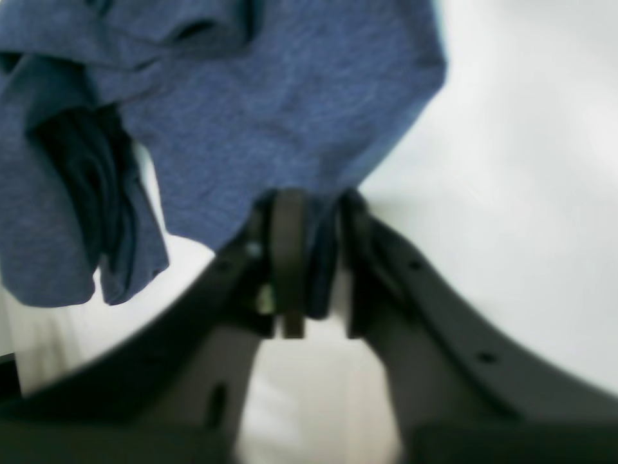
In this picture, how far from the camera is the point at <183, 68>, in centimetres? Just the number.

17.5

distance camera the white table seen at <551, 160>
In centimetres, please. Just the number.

8.9

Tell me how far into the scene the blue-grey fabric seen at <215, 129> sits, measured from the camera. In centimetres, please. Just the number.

17.5

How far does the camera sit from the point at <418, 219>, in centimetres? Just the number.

11.5

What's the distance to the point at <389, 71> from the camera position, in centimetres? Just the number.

11.4

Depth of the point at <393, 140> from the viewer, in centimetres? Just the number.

11.7

